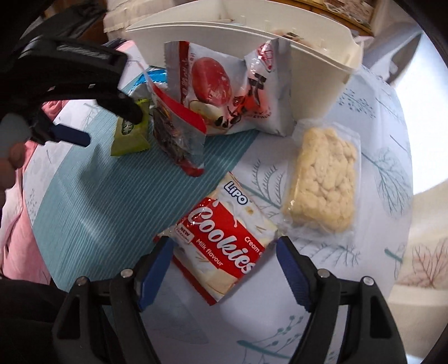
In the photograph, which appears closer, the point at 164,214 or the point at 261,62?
the point at 261,62

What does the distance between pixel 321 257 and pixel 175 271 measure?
12.4 centimetres

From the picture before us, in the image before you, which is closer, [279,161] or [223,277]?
[223,277]

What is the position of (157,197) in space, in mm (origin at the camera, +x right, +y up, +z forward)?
(-60, -4, 147)

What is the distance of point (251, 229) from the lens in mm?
123

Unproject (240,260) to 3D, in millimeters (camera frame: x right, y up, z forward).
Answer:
(11, -48, 116)

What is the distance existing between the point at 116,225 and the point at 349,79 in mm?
239

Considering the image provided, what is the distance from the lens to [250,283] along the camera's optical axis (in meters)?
0.121

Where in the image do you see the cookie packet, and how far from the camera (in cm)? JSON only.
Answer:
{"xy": [224, 237], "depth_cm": 12.0}

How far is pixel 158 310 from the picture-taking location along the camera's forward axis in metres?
0.116

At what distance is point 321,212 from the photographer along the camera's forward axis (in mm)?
110

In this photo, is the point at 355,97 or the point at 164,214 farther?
the point at 355,97

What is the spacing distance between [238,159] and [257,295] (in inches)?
4.66

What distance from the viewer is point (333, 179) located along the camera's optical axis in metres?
0.112

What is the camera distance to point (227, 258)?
0.382 ft

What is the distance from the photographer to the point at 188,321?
113mm

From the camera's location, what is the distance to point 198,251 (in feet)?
0.390

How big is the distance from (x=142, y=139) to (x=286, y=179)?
0.140m
